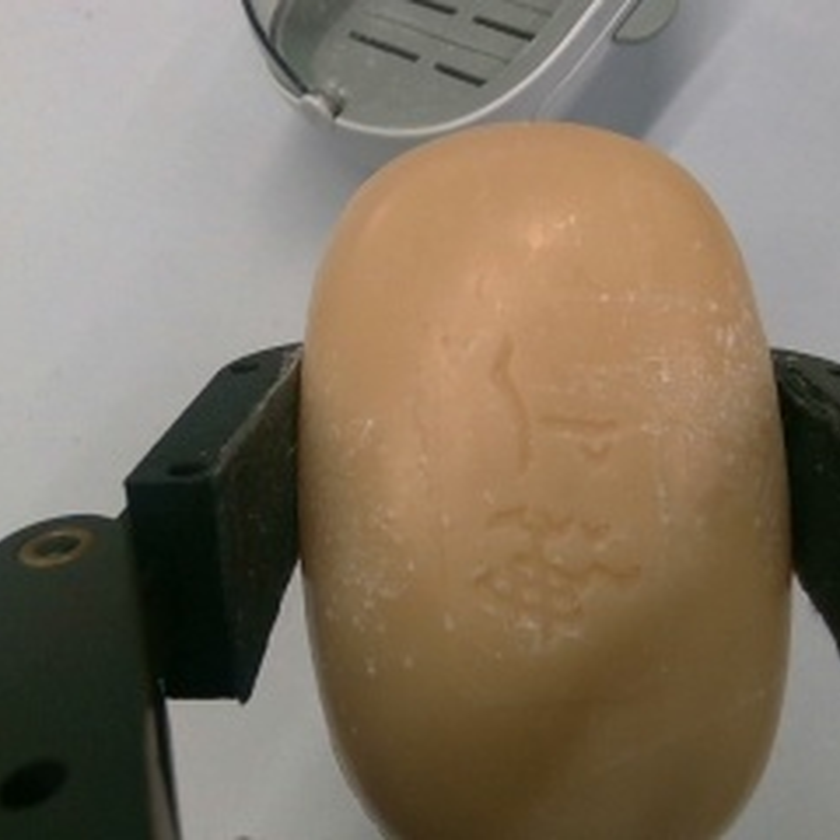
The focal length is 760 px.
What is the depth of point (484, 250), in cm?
8.5
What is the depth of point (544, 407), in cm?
8.0
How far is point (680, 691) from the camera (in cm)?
8.0
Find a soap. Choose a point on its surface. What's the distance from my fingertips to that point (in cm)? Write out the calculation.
Where the fingertips would meet: at (520, 387), depth ≈ 10.8 cm
Soap: at (544, 530), depth ≈ 7.8 cm
Forward = object depth − fingertip depth = 7.8 − 10.8 = -3.0 cm
Right of the fingertips ≈ 0.1 cm
Down from the fingertips ≈ 1.6 cm
Total distance = √(forward² + right² + down²) = √((-3.0)² + 0.1² + 1.6²) = 3.4 cm
